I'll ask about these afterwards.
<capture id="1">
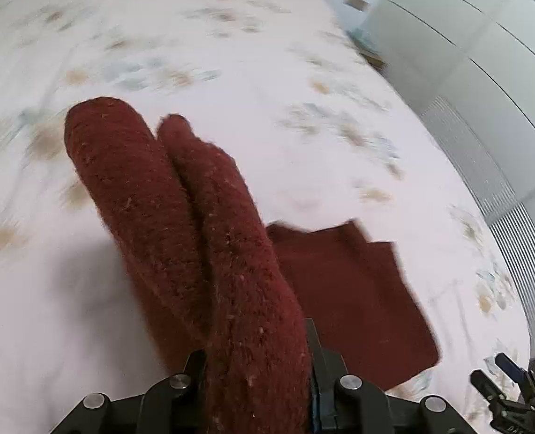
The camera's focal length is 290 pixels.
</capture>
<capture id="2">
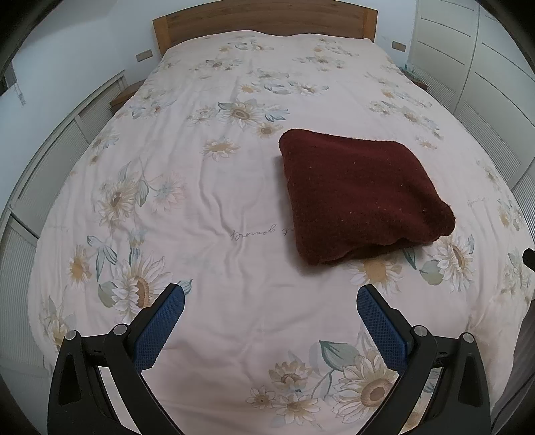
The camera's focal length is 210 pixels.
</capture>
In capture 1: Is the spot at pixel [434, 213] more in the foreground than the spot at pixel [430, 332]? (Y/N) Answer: N
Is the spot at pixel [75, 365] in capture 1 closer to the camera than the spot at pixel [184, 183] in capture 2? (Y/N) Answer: Y
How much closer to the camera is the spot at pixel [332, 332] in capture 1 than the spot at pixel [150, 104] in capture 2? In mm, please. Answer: 292 mm
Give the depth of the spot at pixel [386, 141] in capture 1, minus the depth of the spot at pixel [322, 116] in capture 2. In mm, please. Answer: 200 mm
